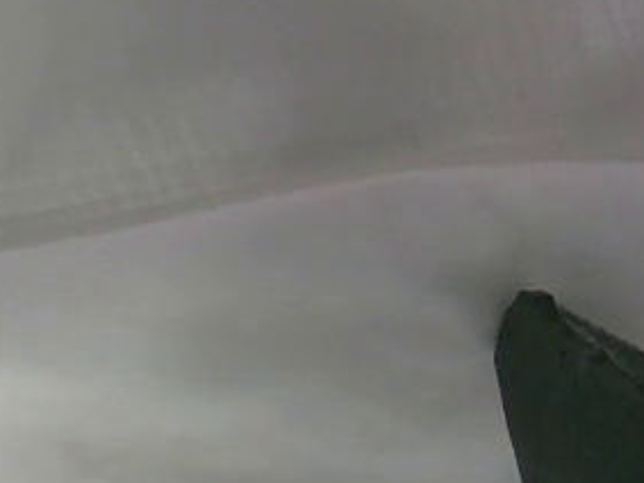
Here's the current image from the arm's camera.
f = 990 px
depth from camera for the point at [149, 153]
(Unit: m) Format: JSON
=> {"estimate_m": 0.160}
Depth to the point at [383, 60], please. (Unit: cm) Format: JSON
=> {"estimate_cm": 14.7}
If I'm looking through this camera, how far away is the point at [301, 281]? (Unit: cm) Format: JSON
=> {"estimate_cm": 16.4}
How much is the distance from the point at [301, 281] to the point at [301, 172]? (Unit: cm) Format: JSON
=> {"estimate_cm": 1.9}
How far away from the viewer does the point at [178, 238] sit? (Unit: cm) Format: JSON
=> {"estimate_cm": 16.5}
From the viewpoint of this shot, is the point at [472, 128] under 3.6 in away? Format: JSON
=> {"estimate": false}
